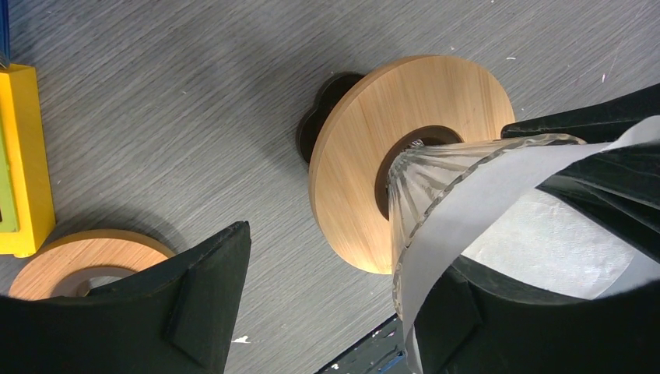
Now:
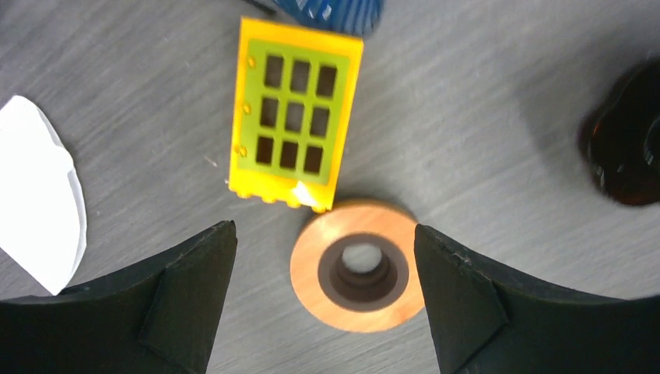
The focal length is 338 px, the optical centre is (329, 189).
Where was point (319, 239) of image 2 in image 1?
[39, 282]
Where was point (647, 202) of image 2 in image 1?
hidden
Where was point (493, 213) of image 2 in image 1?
[239, 216]
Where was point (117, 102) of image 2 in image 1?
out of view
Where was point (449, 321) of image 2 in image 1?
on the gripper
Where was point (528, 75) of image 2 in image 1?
[236, 91]
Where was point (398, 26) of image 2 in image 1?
[77, 44]
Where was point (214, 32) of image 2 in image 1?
out of view
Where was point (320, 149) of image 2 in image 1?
out of view
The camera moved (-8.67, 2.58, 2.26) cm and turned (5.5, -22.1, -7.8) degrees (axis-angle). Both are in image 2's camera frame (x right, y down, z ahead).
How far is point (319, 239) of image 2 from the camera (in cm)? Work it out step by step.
Match in image 1: (39, 282)
Lens distortion: small
Without the rotation = (39, 282) rotated by (-5.5, 22.1, 7.8) degrees = (202, 269)
Disparity in x = 202 − 319 = -117 px
Pixels from centre = 202 − 329 = -127 px
Depth = (focal length × move right − pixels from centre × move ahead) ÷ disparity = (338 × (-8.67) − (-127) × 2.26) ÷ (-117) = (-2930.46 − (-287.02)) ÷ (-117) = -2643.44 ÷ (-117) = 22.6 cm
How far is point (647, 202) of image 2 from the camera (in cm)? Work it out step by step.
Match in image 1: hidden, so can't triangulate
Depth ≈ 20.5 cm
